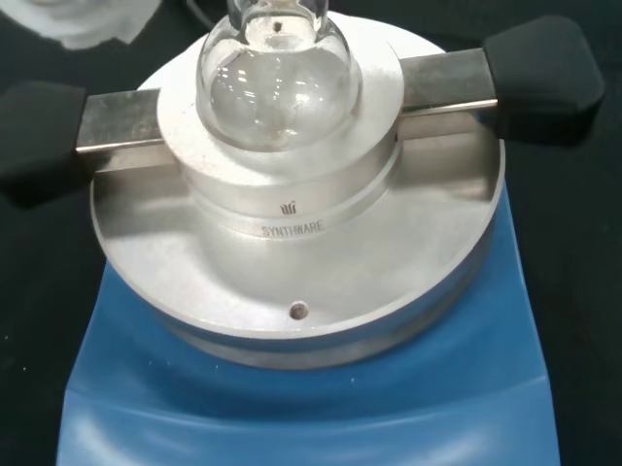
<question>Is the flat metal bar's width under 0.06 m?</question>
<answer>Yes.</answer>
